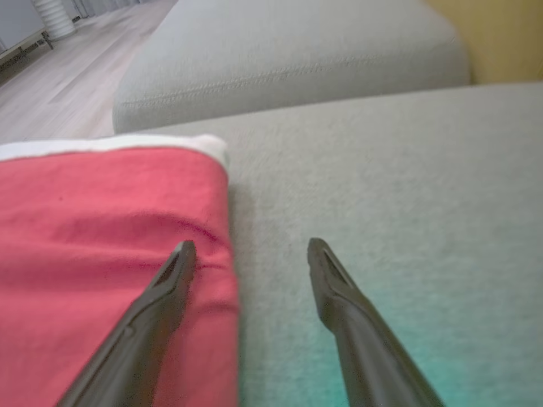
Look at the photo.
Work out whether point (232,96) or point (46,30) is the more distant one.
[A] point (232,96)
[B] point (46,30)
B
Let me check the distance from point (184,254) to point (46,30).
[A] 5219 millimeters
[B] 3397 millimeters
B
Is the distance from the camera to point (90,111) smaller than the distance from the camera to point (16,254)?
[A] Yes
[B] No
B
